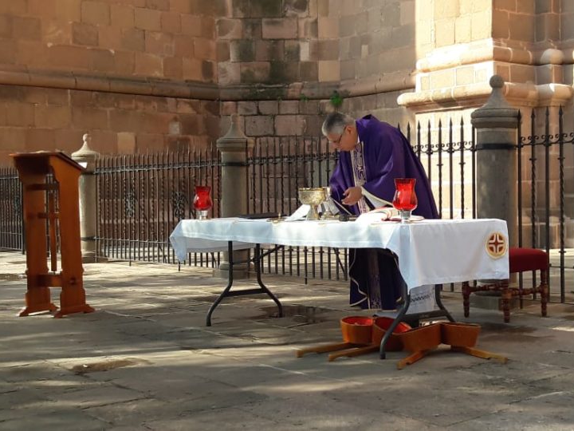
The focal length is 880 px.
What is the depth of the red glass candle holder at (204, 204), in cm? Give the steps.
Endpoints: (202, 185), (202, 219)
Actual size: about 29.3 cm
Size in the image = 219 - 185 = 34 px
Distance from the camera = focal length * actual size / size in the image = 880 * 29.3 / 34 = 758.4 cm
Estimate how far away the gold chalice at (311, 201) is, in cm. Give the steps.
Endpoints: (312, 187), (312, 220)
Actual size: about 24.0 cm
Size in the image = 220 - 187 = 33 px
Distance from the camera = focal length * actual size / size in the image = 880 * 24.0 / 33 = 640.0 cm
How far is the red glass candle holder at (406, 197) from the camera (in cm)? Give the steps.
Endpoints: (404, 177), (404, 222)
Actual size: about 28.4 cm
Size in the image = 222 - 177 = 45 px
Distance from the camera = focal length * actual size / size in the image = 880 * 28.4 / 45 = 555.4 cm
